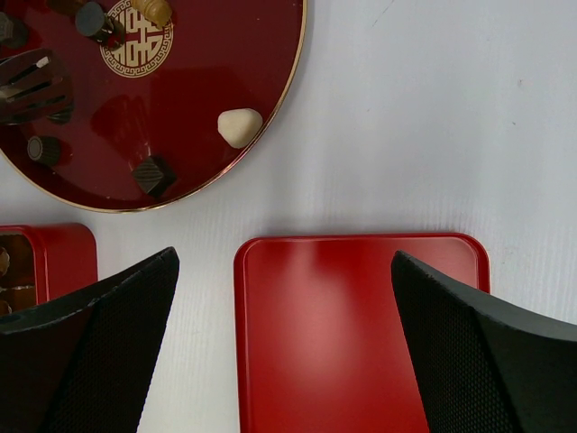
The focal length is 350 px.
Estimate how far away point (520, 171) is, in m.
0.246
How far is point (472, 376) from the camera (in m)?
0.086
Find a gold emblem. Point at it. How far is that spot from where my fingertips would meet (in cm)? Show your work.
Where the fingertips would meet: pixel (283, 258), depth ≈ 14.9 cm
Gold emblem: pixel (145, 50), depth ≈ 29.5 cm
Forward = object depth − fingertip depth = 29.5 − 14.9 = 14.6 cm
Right of the fingertips ≈ -11.9 cm
Down from the fingertips ≈ -15.8 cm
Distance = √(forward² + right² + down²) = √(14.6² + (-11.9)² + (-15.8)²) = 24.6 cm
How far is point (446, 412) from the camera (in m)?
0.100
